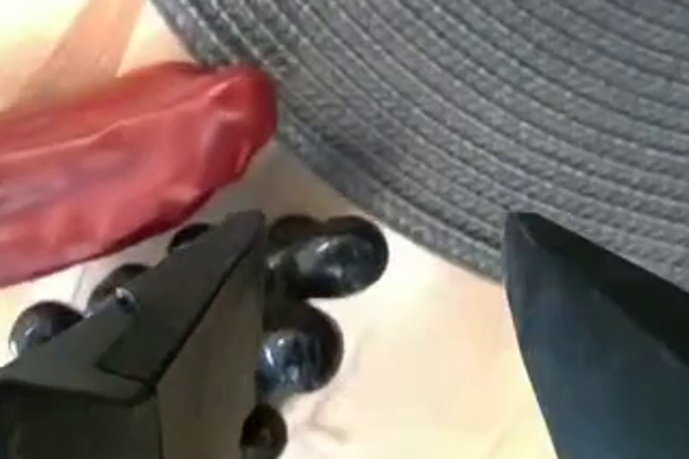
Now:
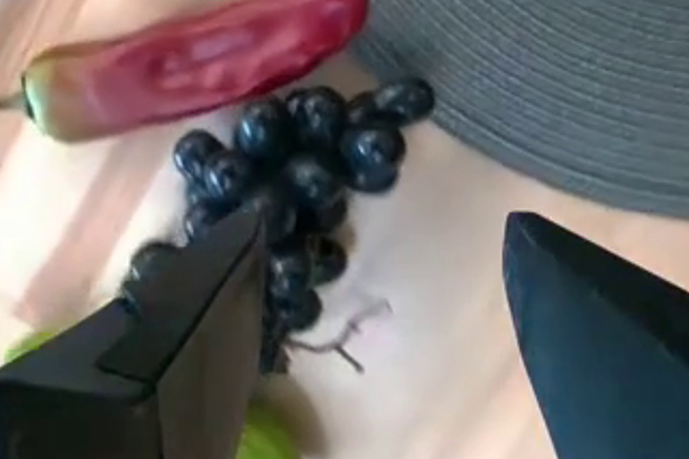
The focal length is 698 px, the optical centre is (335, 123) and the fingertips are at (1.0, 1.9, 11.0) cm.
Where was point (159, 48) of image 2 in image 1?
out of view
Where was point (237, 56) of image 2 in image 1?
[89, 195]
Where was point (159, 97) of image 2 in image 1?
out of view
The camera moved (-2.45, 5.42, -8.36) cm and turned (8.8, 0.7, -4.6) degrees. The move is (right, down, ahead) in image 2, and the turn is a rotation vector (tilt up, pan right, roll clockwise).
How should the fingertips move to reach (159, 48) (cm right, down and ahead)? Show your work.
Same point in image 1: out of view, so can't triangulate
Estimated depth ≈ 23.1 cm
Right of the camera = (x - centre x) · depth / focal length = (159 - 335) · 23.1 / 698 = -5.8 cm
Down from the camera = (y - centre y) · depth / focal length = (48 - 123) · 23.1 / 698 = -2.5 cm
Offset = (right, down, depth) - fingertips = (-5.8, -2.5, 23.1) - (1.0, 1.9, 11.0) = (-6.8, -4.4, 12.1) cm
Is that point where the fingertips would close? no
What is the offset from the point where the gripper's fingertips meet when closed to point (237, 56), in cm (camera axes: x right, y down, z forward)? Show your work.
Same point in image 1: (89, 195)
Lens distortion: small
Corrected for the turn = (89, 195) rotated by (-8.8, -0.7, 4.6) degrees = (63, 285)
Parallax in y = 285 - 56 = 229 px
Pixels from centre = 285 - 123 = 162 px
Depth = (focal length · move down - pixels from centre · move ahead) / parallax = (698 · 5.42 - 162 · (-8.36)) / 229 = (3783.16 - (-1354.32)) / 229 = 5137.48 / 229 = 22.4 cm
Right of the camera = (x - centre x) · depth / focal length = (237 - 335) · 22.4 / 698 = -3.1 cm
Down from the camera = (y - centre y) · depth / focal length = (56 - 123) · 22.4 / 698 = -2.2 cm
Offset = (right, down, depth) - fingertips = (-3.1, -2.2, 22.4) - (1.0, 1.9, 11.0) = (-4.1, -4.1, 11.4) cm
Is that point where the fingertips would close? no
